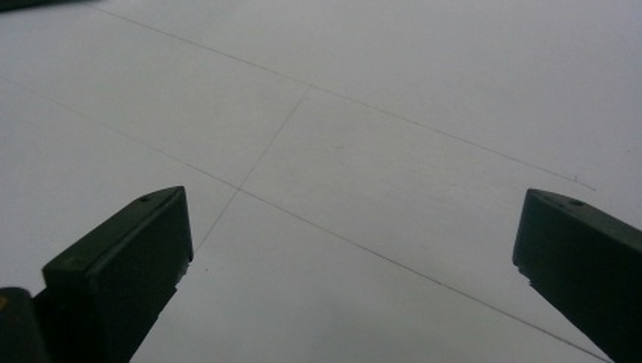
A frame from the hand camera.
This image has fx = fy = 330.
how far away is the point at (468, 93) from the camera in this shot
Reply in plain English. About 22.9 centimetres.
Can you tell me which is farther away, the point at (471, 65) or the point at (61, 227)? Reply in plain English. Looks like the point at (471, 65).
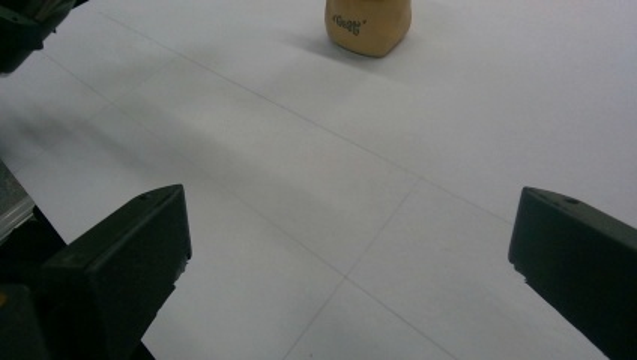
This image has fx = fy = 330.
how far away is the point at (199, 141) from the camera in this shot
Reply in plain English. About 29.2 centimetres.
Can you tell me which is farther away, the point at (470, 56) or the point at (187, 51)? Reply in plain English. Looks like the point at (187, 51).
